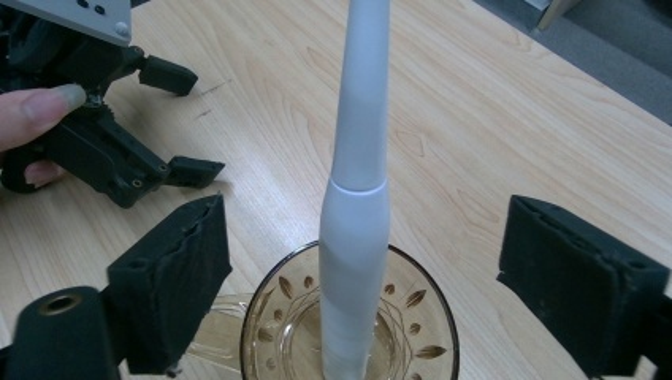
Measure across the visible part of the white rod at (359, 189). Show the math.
True size ~ 1.7 cm
Endpoints: (327, 189), (387, 189)
Size in pixels = 387 - 327 = 60 px
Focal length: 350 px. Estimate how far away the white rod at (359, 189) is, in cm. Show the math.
Distance = focal length * true size / size in pixels = 350 * 1.7 / 60 = 9.9 cm
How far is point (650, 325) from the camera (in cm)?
6.2
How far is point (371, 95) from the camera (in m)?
0.077
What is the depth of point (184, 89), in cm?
29.4
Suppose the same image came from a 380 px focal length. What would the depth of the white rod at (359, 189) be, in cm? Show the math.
Distance = focal length * true size / size in pixels = 380 * 1.7 / 60 = 10.8 cm
